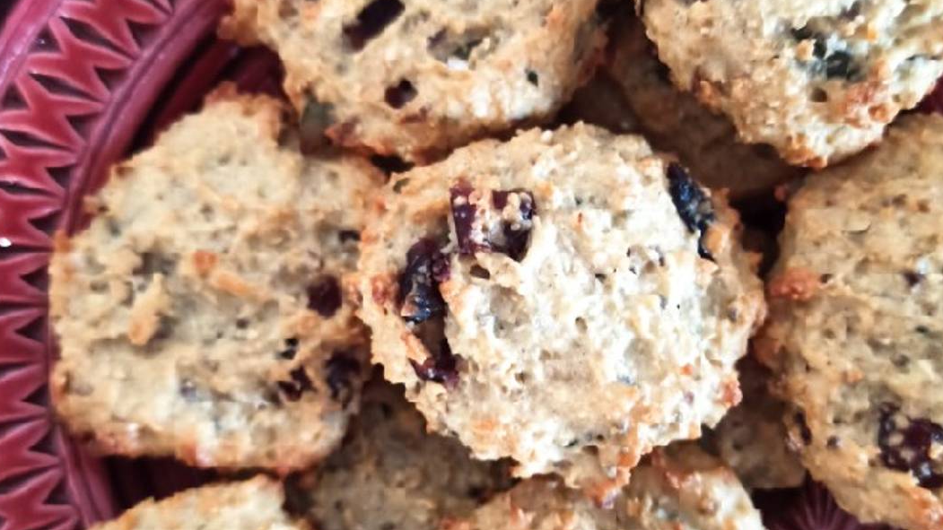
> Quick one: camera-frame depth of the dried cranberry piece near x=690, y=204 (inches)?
Close to 10.5 inches.
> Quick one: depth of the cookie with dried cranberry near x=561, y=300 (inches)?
Close to 9.9 inches.
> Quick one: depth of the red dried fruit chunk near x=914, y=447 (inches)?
Close to 10.5 inches.
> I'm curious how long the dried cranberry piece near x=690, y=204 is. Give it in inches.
Around 0.7 inches long.
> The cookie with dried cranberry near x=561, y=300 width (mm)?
Roughly 63 millimetres.
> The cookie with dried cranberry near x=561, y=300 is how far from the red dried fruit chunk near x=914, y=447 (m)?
About 0.065 metres, straight-line.
